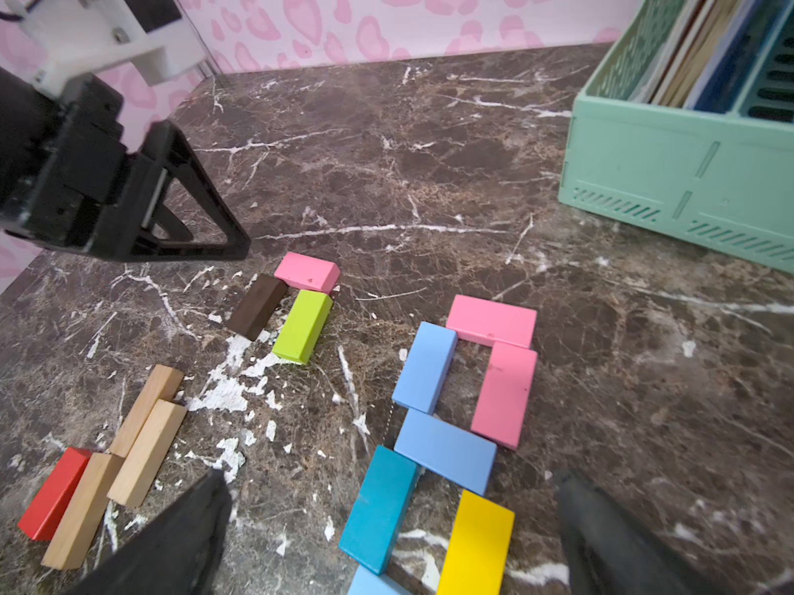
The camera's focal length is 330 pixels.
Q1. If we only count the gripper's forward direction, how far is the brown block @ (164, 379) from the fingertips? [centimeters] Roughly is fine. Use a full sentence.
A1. The forward distance from the fingertips along the gripper's pointing direction to the brown block @ (164, 379) is 18 cm.

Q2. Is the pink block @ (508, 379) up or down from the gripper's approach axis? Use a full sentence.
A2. To aim directly at the pink block @ (508, 379), the end effector must shift, in its own frame, down.

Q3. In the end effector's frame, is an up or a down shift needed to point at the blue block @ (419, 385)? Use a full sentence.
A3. For pointing at the blue block @ (419, 385), the required vertical shift in gripper coordinates is down.

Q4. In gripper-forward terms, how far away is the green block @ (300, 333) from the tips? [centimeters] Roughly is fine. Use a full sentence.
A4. The along-axis distance from the fingertips to the green block @ (300, 333) works out to 18 cm.

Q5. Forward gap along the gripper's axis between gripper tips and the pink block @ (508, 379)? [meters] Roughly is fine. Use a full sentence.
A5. The forward offset of the pink block @ (508, 379) from the gripper's fingertips along the gripper's pointing direction is 0.12 m.

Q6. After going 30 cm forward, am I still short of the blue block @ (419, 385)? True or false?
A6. false

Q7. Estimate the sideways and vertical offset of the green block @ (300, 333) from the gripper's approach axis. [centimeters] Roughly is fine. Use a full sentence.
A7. The sideways and vertical offset from the gripper's axis to the green block @ (300, 333) is 8 cm left and 7 cm down.

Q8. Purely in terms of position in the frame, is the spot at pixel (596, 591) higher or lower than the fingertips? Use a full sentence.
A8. The spot at pixel (596, 591) is lower in the frame.

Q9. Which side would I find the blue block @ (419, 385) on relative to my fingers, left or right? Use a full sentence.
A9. To line up with the blue block @ (419, 385), the gripper must shift right.

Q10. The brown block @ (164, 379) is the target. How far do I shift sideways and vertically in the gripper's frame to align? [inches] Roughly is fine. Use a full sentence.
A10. The in-plane displacement from the gripper axis to the brown block @ (164, 379) amounts to 8 in left and 4 in down.

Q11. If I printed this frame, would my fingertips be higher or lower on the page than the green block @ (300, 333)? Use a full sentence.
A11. The fingertips are lower in the frame.

